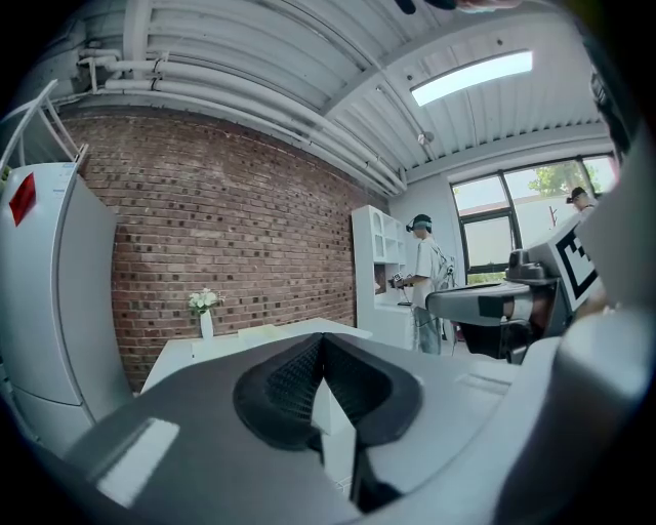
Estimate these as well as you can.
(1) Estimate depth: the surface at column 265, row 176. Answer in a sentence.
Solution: In this image, the depth of the surface at column 265, row 176 is roughly 1.217m.
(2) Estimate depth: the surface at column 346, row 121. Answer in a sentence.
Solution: In this image, the depth of the surface at column 346, row 121 is roughly 1.471m.
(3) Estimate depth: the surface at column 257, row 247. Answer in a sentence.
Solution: In this image, the depth of the surface at column 257, row 247 is roughly 1.135m.
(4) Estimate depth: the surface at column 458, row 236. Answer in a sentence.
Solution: In this image, the depth of the surface at column 458, row 236 is roughly 1.920m.
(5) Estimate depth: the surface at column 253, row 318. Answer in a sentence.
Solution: In this image, the depth of the surface at column 253, row 318 is roughly 1.055m.
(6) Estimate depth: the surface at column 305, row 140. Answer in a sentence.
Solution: In this image, the depth of the surface at column 305, row 140 is roughly 1.368m.
